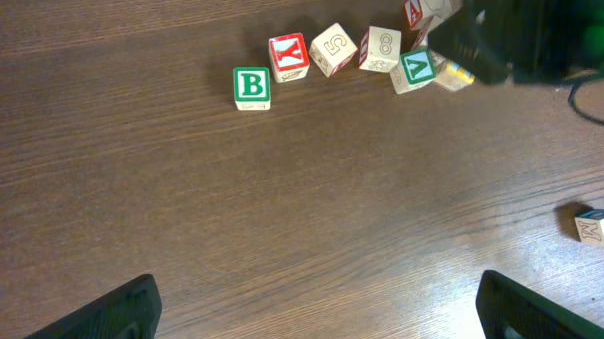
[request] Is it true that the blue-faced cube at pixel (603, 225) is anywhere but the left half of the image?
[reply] Yes.
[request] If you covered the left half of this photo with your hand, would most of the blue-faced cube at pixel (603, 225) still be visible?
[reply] Yes.
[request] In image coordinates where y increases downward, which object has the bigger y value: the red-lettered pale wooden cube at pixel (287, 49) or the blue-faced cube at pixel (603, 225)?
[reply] The blue-faced cube.
